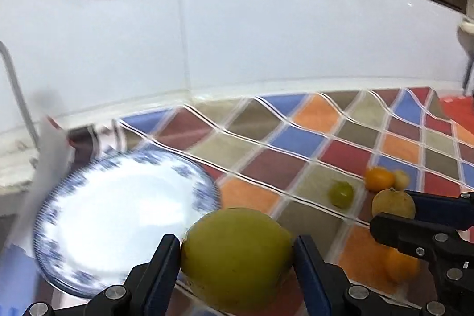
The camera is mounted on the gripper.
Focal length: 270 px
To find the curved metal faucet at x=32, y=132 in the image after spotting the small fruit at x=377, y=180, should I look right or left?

left

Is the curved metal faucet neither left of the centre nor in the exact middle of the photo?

no

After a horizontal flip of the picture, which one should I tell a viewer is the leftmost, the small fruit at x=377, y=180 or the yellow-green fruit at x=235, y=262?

the small fruit

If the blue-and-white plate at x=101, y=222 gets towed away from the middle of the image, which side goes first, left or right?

left

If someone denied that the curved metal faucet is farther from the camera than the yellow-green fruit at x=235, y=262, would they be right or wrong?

wrong

